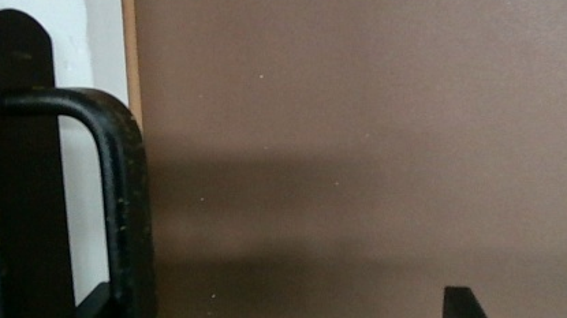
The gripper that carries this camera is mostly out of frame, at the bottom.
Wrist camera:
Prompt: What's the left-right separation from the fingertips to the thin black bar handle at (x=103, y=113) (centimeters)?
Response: left by 4.7

